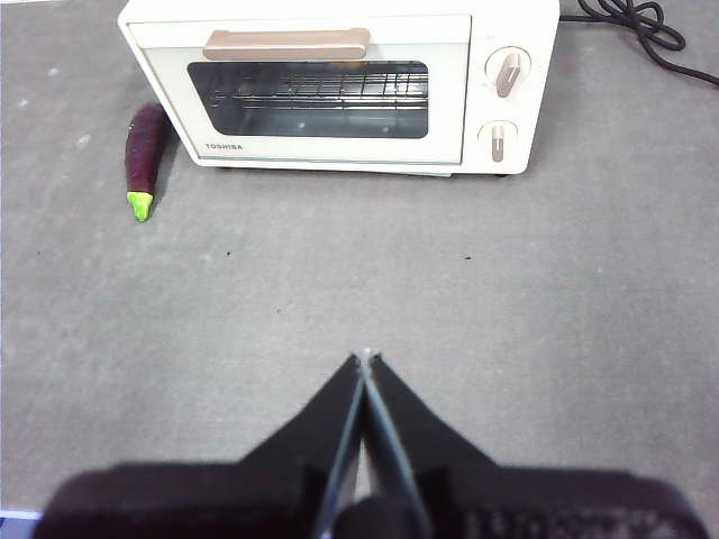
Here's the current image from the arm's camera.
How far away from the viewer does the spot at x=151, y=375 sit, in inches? 18.2 inches
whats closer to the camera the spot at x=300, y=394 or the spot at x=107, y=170 the spot at x=300, y=394
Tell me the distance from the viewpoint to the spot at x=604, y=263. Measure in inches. 19.1 inches
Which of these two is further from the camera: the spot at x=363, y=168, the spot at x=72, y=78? the spot at x=72, y=78
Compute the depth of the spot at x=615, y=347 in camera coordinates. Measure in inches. 17.3 inches
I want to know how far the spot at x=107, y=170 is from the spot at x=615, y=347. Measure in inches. 23.2 inches
